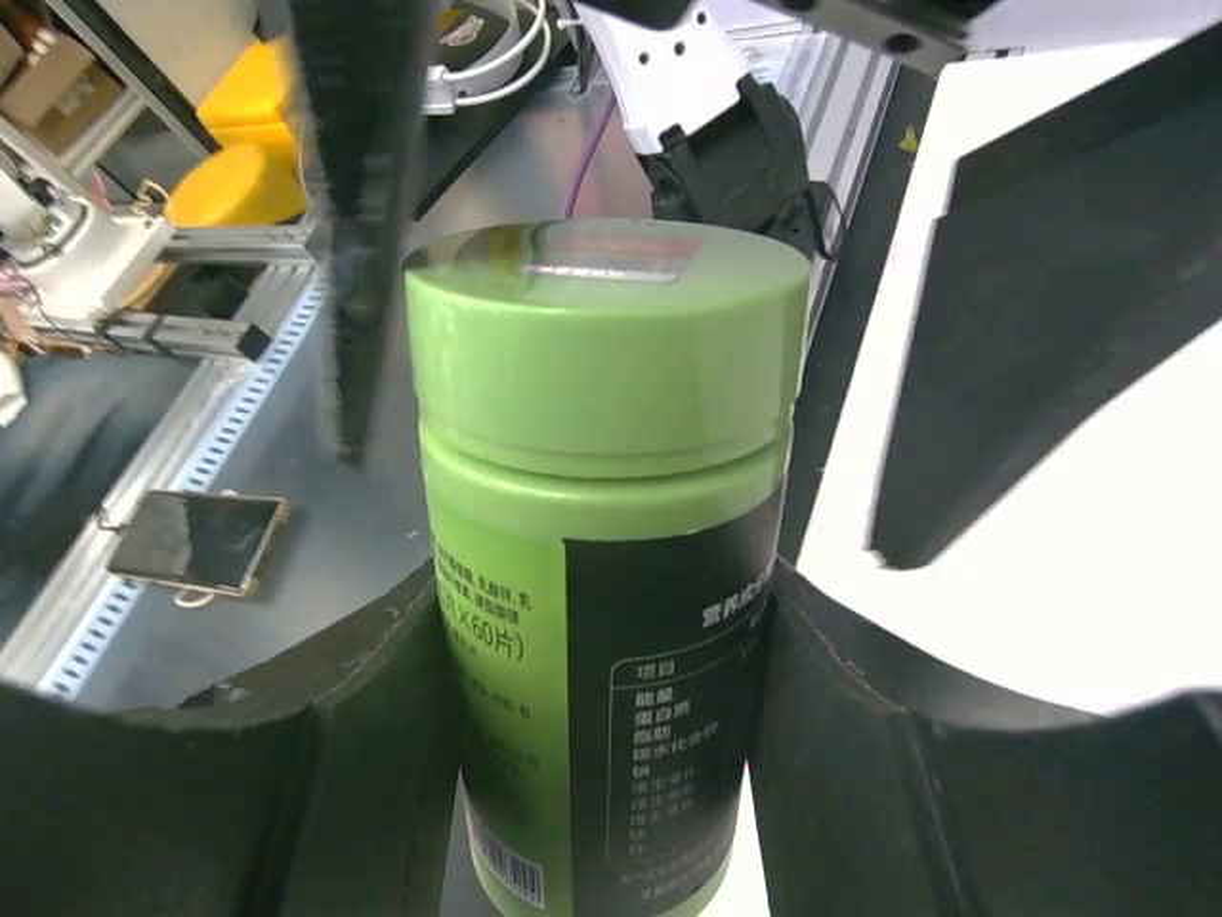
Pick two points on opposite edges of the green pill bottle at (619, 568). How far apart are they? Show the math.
Physical span ≈ 4.6 cm
Edge pixels: (436, 568), (772, 568)
Span in pixels = 772 - 436 = 336 px
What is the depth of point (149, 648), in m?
0.558
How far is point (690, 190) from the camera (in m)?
0.394
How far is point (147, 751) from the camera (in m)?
0.044
